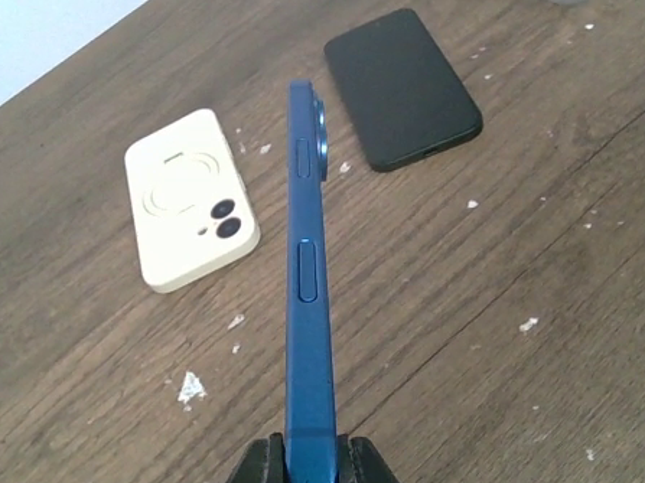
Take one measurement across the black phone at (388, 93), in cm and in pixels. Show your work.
Physical size ≈ 7.1 cm
Edge pixels: (348, 111), (450, 67)
Size in the image = √((450 - 348)² + (111 - 67)²) = 111 px
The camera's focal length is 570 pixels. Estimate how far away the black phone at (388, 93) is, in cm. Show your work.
Depth = focal length × physical size / size in the image = 570 × 7.1 / 111 = 36.5 cm
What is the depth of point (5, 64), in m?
0.56
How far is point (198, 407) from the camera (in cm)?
28.4
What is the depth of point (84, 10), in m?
0.58
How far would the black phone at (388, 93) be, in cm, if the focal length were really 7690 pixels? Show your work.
Depth = focal length × physical size / size in the image = 7690 × 7.1 / 111 = 491.9 cm
